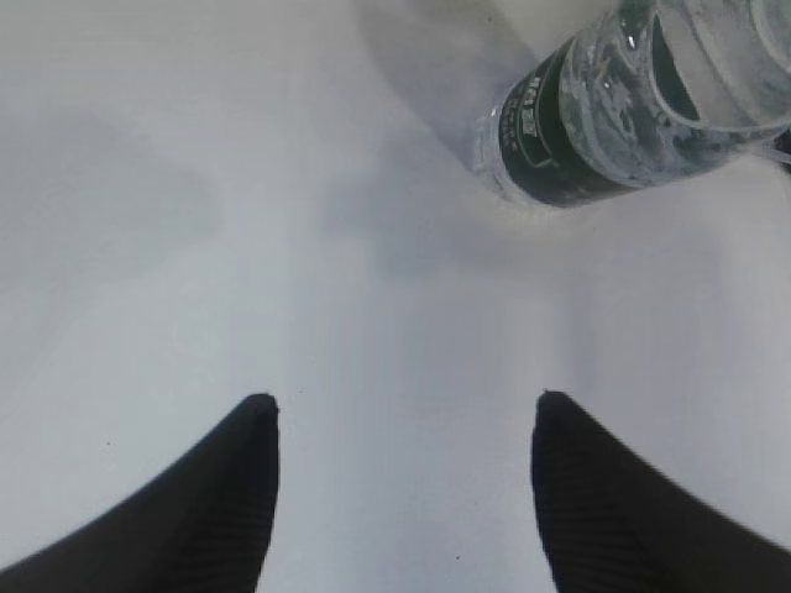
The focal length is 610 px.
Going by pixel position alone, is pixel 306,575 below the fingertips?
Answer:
yes
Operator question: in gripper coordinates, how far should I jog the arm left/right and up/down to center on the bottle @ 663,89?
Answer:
right 6.8 centimetres, up 6.1 centimetres
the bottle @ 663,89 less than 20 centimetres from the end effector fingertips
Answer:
yes
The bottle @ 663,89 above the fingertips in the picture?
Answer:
yes
